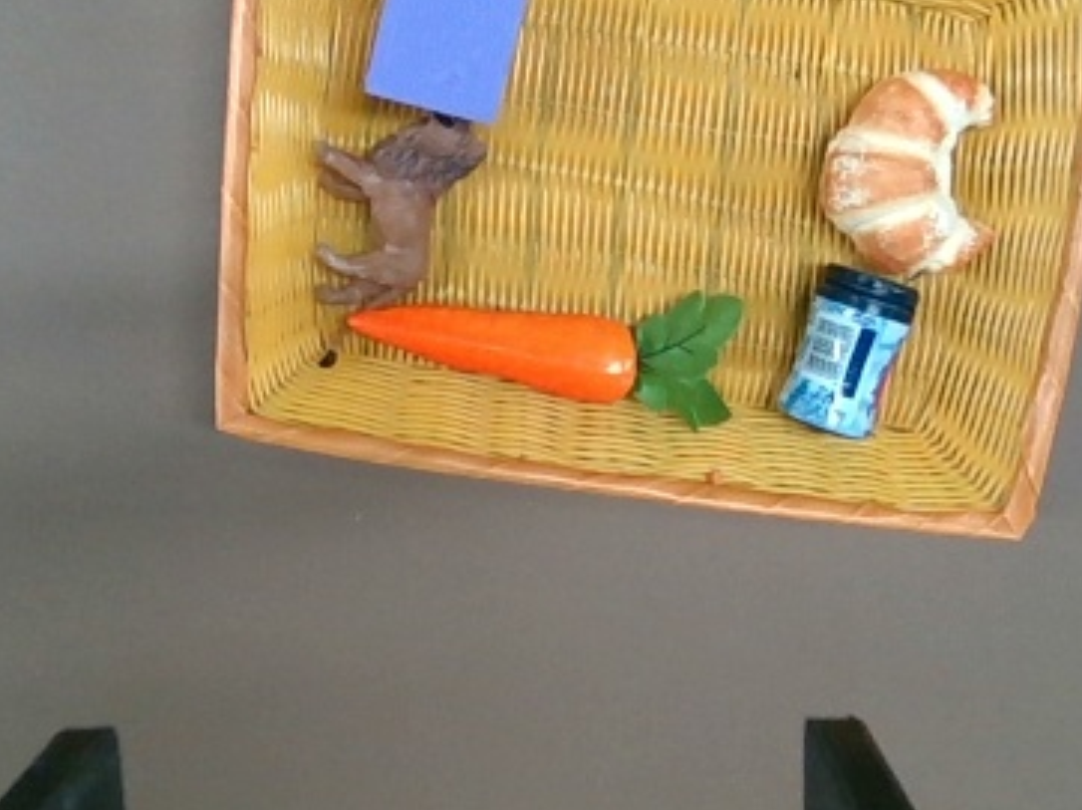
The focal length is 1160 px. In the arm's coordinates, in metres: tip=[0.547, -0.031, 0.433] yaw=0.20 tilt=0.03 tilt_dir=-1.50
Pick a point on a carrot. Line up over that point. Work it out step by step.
Carrot: at (506, 348)
Going straight down, the gripper lands at: (517, 317)
Gap right in the image ≈ -0.006 m
Gap up in the image ≈ -0.013 m
Image right, in the arm's axes = (cos(yaw), sin(yaw)) = (cos(0.20), sin(0.20)) = (0.980, 0.199)
Image up, in the arm's axes = (-sin(yaw), cos(yaw)) = (-0.199, 0.980)
Move = gap right * image right + gap up * image up = -0.006 * (0.980, 0.199) + (-0.013) * (-0.199, 0.980) = (-0.003, -0.014) m
Target = tip + move = (0.547, -0.031) + (-0.003, -0.014) = (0.544, -0.045) m
Length of the move = sqrt((-0.003)^2 + (-0.014)^2) = 0.014 m
Lined up before moving (within 0.02 m)? 0.014 < 0.02, so yes
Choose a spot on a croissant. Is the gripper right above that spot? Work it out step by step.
Croissant: at (910, 171)
Going straight down, the gripper lands at: (517, 317)
Gap right in the image ≈ 0.184 m
Gap up in the image ≈ 0.070 m
Image right, in the arm's axes = (cos(yaw), sin(yaw)) = (cos(0.20), sin(0.20)) = (0.980, 0.199)
Image up, in the arm's axes = (-sin(yaw), cos(yaw)) = (-0.199, 0.980)
Move = gap right * image right + gap up * image up = 0.184 * (0.980, 0.199) + 0.070 * (-0.199, 0.980) = (0.166, 0.105) m
Target = tip + move = (0.547, -0.031) + (0.166, 0.105) = (0.713, 0.074) m
Length of the move = sqrt(0.166^2 + 0.105^2) = 0.196 m
Lined up (within 0.02 m)? 0.196 >= 0.02, so no
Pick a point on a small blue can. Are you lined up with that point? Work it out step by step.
Small blue can: at (850, 351)
Going straight down, the gripper lands at: (517, 317)
Gap right in the image ≈ 0.158 m
Gap up in the image ≈ -0.015 m
Image right, in the arm's axes = (cos(yaw), sin(yaw)) = (cos(0.20), sin(0.20)) = (0.980, 0.199)
Image up, in the arm's axes = (-sin(yaw), cos(yaw)) = (-0.199, 0.980)
Move = gap right * image right + gap up * image up = 0.158 * (0.980, 0.199) + (-0.015) * (-0.199, 0.980) = (0.158, 0.017) m
Target = tip + move = (0.547, -0.031) + (0.158, 0.017) = (0.705, -0.014) m
Length of the move = sqrt(0.158^2 + 0.017^2) = 0.159 m
Lined up (within 0.02 m)? 0.159 >= 0.02, so no
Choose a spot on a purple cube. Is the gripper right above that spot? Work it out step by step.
Purple cube: at (446, 40)
Going straight down, the gripper lands at: (517, 317)
Gap right in the image ≈ -0.028 m
Gap up in the image ≈ 0.130 m
Image right, in the arm's axes = (cos(yaw), sin(yaw)) = (cos(0.20), sin(0.20)) = (0.980, 0.199)
Image up, in the arm's axes = (-sin(yaw), cos(yaw)) = (-0.199, 0.980)
Move = gap right * image right + gap up * image up = -0.028 * (0.980, 0.199) + 0.130 * (-0.199, 0.980) = (-0.053, 0.122) m
Target = tip + move = (0.547, -0.031) + (-0.053, 0.122) = (0.494, 0.091) m
Length of the move = sqrt((-0.053)^2 + 0.122^2) = 0.133 m
Lined up (within 0.02 m)? 0.133 >= 0.02, so no
